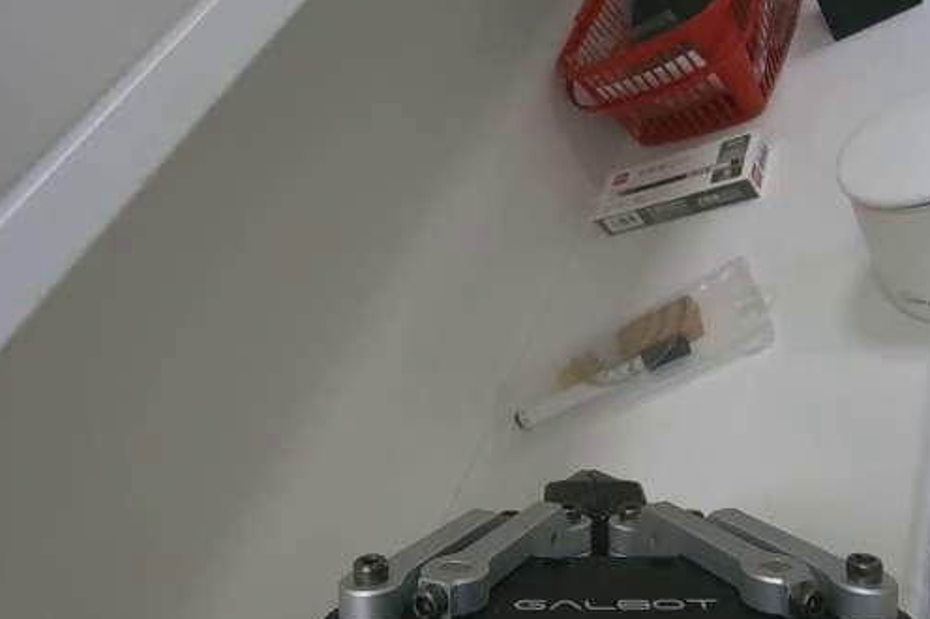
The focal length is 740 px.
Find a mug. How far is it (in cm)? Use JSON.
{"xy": [902, 162], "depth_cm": 36.3}
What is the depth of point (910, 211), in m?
0.351
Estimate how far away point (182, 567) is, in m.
0.422
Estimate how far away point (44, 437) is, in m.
0.378
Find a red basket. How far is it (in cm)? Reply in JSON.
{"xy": [704, 77], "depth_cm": 60.0}
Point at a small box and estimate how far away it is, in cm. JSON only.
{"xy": [715, 173], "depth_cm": 58.1}
